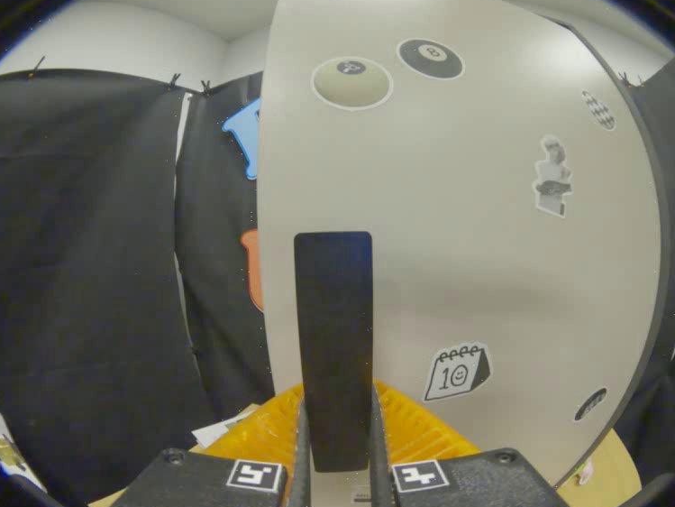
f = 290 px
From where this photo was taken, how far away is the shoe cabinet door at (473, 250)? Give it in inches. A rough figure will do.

6 inches.

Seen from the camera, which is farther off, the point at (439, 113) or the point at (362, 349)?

The point at (439, 113).

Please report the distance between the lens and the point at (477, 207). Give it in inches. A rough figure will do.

6 inches.

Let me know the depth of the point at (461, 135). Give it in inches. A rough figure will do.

5 inches.

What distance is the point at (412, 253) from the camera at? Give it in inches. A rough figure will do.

6 inches.

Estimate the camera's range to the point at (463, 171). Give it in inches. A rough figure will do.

6 inches.

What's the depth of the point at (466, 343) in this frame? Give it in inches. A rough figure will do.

6 inches.

